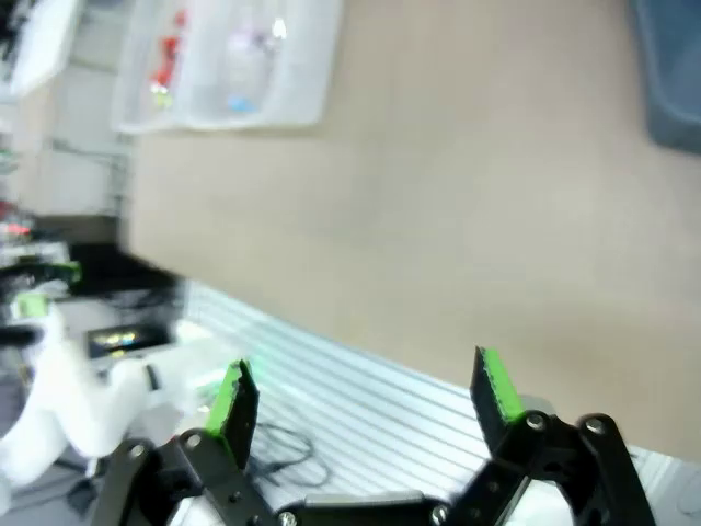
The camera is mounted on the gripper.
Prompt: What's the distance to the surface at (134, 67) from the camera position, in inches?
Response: 24.3 inches

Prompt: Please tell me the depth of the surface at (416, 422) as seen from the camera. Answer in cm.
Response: 62.3 centimetres

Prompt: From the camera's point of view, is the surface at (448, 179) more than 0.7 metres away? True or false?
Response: false

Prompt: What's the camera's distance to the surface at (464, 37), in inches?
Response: 15.3 inches

